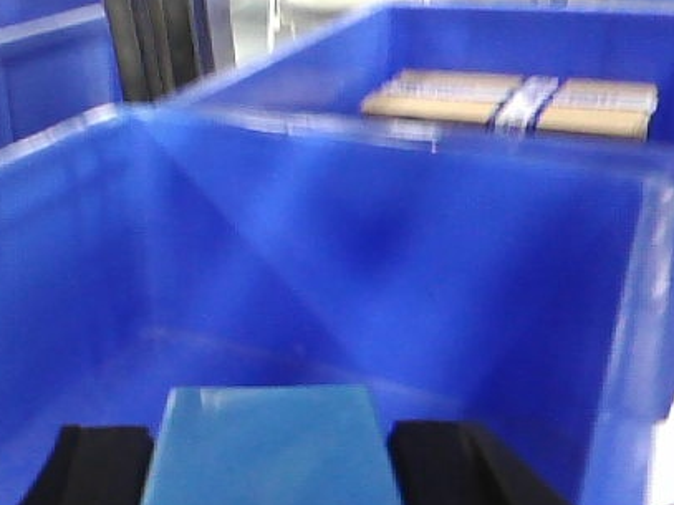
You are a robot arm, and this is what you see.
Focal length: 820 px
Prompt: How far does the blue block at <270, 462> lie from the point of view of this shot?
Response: Around 9.5cm.

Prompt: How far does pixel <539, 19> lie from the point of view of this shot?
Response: Around 84.5cm.

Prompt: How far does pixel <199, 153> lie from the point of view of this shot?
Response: Around 50.6cm.

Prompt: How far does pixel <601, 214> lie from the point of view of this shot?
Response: Around 42.8cm.

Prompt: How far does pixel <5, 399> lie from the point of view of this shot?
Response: Around 43.6cm.

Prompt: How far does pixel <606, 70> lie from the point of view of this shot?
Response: Around 83.7cm.

